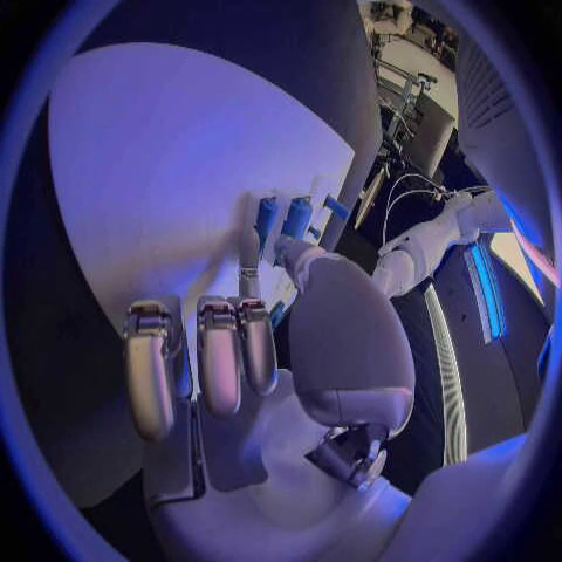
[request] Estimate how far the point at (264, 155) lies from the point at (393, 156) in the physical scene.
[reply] roughly 90.6 cm
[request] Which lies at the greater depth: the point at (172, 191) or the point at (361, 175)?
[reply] the point at (361, 175)
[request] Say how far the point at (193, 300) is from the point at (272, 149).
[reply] roughly 11.1 cm
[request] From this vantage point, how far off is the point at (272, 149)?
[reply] roughly 10.0 cm
